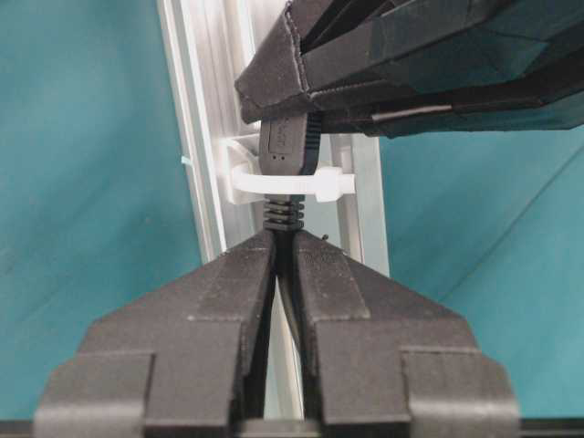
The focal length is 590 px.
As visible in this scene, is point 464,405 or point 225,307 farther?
point 225,307

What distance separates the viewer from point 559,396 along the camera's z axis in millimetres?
313

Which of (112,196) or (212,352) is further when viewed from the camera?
(112,196)

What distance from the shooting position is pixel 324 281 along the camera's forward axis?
107 millimetres

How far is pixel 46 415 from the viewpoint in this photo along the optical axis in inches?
2.70

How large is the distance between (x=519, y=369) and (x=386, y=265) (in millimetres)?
126

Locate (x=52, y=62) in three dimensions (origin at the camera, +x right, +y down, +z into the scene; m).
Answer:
(-0.072, -0.050, 0.180)

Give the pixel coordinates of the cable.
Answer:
(280, 214)

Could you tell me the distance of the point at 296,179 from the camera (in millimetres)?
156

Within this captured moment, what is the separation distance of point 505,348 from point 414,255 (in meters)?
0.079

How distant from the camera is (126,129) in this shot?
19.3cm

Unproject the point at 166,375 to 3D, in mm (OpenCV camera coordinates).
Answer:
(-15, 18, 74)

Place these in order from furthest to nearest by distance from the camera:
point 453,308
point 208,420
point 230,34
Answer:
point 453,308
point 230,34
point 208,420

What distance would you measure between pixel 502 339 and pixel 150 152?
0.191 metres

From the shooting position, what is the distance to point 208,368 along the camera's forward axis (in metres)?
0.075

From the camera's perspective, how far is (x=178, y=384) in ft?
0.238

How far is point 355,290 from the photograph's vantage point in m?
0.101

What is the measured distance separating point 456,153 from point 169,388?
0.672ft
